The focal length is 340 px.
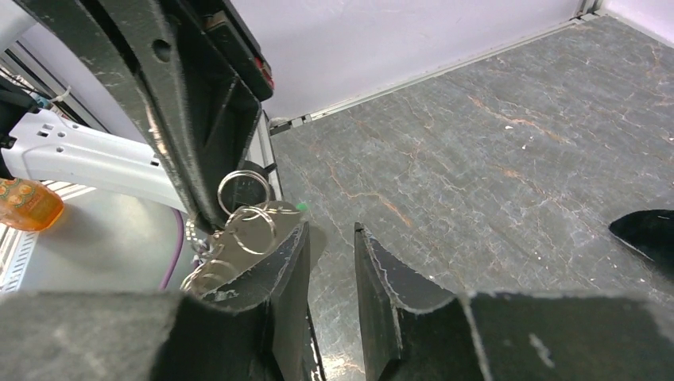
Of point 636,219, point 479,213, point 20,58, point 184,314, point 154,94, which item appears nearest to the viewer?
point 184,314

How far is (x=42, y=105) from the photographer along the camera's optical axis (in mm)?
555

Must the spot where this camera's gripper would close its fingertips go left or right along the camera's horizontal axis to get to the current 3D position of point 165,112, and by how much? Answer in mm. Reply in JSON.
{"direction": "left", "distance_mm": 72}

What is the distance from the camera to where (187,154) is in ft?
0.492

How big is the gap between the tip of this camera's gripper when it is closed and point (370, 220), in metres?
0.356

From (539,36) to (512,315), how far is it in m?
0.810

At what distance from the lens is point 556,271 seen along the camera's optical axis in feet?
1.319

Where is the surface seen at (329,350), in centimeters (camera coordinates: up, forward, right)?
(-18.8, 40.5, -0.7)

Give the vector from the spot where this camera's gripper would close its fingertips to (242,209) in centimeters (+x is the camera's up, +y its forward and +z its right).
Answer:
(0.8, 1.6, -4.3)

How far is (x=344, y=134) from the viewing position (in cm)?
62.1

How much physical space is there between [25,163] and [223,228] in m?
0.309

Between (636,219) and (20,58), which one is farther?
(20,58)

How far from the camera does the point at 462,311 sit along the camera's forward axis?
0.111 feet

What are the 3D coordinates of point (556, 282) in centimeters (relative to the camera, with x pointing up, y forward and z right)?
(-10.5, 39.5, 25.7)

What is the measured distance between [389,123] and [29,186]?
0.641 m

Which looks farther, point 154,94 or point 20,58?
point 20,58

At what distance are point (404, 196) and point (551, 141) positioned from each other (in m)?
0.236

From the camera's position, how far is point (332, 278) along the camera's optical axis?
45.9 centimetres

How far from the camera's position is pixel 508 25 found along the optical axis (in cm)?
71.9

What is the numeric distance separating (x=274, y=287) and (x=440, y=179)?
471mm

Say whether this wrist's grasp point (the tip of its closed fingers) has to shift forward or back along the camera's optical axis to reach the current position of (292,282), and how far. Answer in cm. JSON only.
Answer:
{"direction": "back", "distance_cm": 5.8}

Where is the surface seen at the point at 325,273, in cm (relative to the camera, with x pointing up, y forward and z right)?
(-11.1, 46.6, -1.3)

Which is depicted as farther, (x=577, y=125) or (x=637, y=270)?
(x=577, y=125)

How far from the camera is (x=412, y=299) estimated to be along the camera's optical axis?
0.233 feet

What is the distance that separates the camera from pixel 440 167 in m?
0.530

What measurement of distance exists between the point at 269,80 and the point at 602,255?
0.432 metres

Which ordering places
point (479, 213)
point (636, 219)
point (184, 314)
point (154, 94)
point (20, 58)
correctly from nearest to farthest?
point (184, 314), point (154, 94), point (636, 219), point (479, 213), point (20, 58)
